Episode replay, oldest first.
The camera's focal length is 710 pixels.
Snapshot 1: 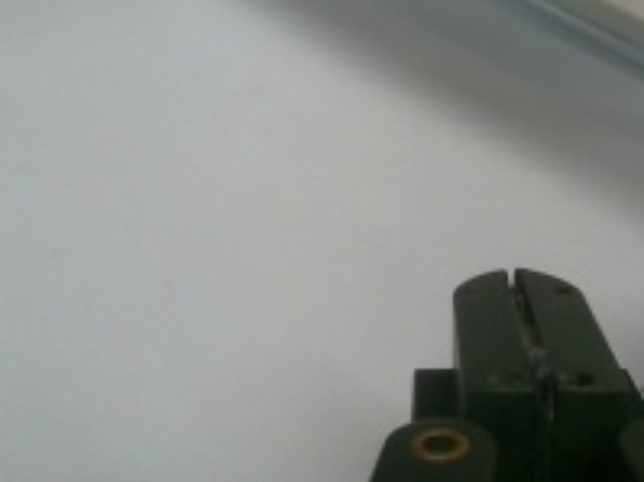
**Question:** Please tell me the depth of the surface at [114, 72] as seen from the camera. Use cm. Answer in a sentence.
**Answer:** That's 22.1 centimeters.

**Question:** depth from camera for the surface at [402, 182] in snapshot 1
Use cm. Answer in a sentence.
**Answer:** It's 18.7 centimeters away.

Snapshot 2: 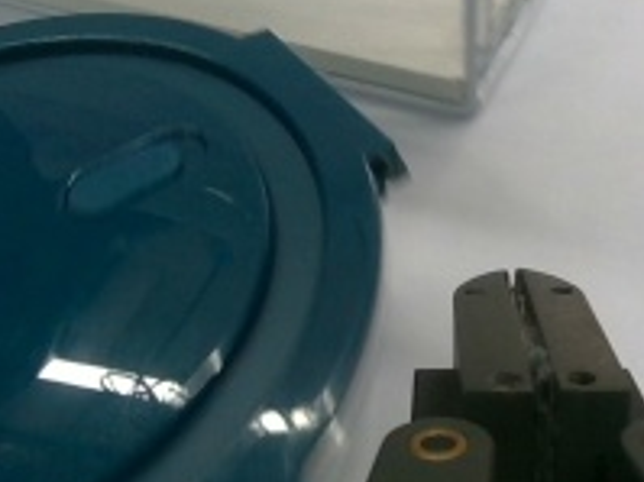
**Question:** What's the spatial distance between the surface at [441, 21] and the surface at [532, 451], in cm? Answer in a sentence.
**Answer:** It's about 20.8 centimeters.

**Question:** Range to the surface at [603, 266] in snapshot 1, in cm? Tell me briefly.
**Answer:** Estimated at 16.6 centimeters.

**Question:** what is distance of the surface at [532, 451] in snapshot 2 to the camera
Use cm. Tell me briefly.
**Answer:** Maybe 7.6 centimeters.

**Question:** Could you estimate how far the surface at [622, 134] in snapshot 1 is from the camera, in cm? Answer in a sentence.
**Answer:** I'd estimate 18.1 centimeters.

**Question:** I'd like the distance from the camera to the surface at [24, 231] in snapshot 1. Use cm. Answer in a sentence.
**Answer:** I'd estimate 20.2 centimeters.

